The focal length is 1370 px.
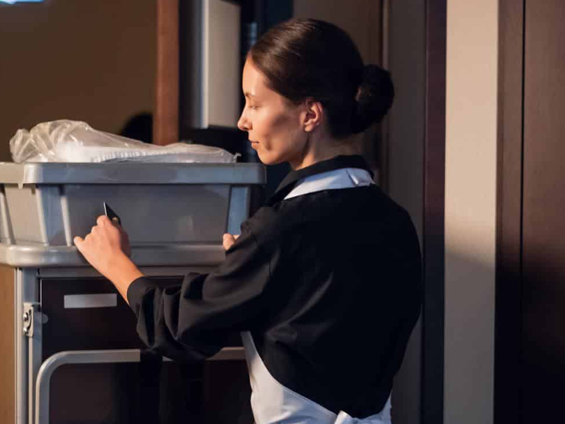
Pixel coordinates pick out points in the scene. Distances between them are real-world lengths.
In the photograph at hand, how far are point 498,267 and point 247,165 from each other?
2.02 ft

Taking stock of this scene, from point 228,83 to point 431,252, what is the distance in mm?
580

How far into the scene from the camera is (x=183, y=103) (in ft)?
9.00

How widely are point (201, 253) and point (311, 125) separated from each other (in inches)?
12.8

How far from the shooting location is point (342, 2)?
344 centimetres

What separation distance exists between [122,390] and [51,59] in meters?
4.54

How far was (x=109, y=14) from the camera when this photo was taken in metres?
6.61

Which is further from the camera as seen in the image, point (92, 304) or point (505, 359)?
point (505, 359)

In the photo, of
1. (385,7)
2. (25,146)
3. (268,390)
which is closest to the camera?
(268,390)

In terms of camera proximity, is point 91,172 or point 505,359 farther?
point 505,359

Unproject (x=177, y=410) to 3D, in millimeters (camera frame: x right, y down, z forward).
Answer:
(-171, 323, 2214)

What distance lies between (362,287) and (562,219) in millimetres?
705

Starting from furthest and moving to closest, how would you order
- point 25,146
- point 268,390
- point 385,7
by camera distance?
point 385,7 → point 25,146 → point 268,390

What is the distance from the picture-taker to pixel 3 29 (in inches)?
257

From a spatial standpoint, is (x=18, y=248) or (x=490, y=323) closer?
(x=18, y=248)

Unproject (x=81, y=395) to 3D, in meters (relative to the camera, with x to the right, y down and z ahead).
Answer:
(-0.32, 0.29, 2.18)

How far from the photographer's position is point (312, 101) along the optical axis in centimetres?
200

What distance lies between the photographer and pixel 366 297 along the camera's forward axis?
1912mm

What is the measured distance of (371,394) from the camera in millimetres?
1960

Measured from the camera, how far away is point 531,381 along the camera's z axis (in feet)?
8.40

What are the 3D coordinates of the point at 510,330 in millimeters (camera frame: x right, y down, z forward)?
(433, 225, 2597)

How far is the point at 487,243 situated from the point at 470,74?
326 millimetres

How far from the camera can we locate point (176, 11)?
2.68 meters
